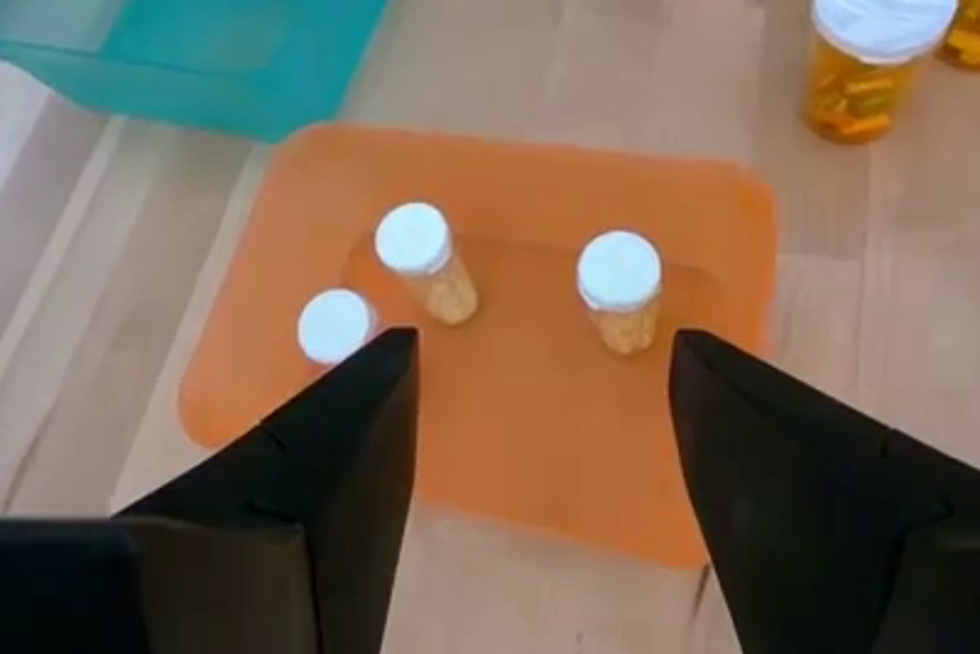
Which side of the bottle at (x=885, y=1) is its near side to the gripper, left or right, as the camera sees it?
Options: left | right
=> left
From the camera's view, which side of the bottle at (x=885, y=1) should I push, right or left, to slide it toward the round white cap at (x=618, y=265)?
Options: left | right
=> right
